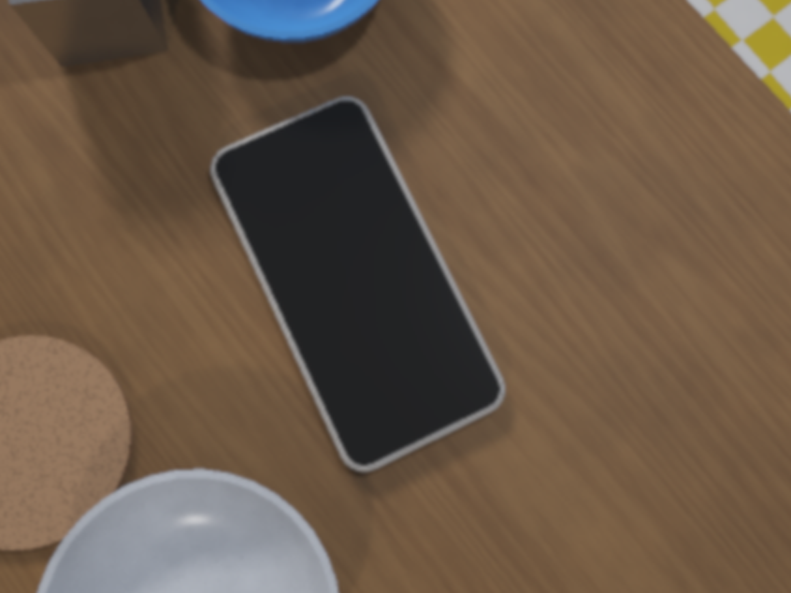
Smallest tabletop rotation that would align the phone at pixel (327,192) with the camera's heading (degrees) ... 21°
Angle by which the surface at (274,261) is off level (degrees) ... 0°
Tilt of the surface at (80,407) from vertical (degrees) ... 90°
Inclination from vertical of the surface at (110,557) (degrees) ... 53°
